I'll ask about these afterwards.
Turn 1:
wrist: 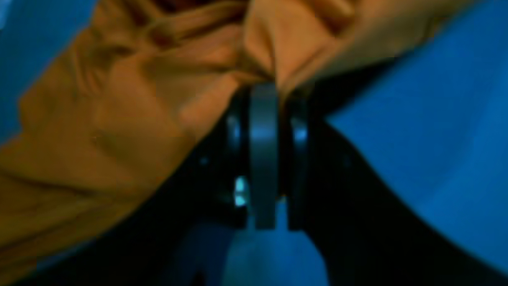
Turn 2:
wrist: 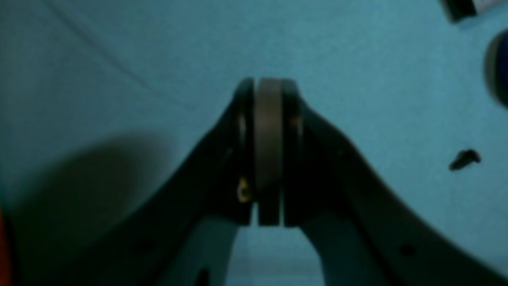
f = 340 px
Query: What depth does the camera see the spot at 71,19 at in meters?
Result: 0.16
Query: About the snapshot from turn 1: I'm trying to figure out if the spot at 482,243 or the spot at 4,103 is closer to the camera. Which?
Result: spot at 482,243
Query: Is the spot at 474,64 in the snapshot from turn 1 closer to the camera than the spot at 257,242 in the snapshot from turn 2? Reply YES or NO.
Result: YES
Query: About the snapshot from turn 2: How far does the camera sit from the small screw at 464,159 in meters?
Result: 0.19
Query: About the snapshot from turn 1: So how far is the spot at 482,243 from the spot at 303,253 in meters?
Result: 0.08
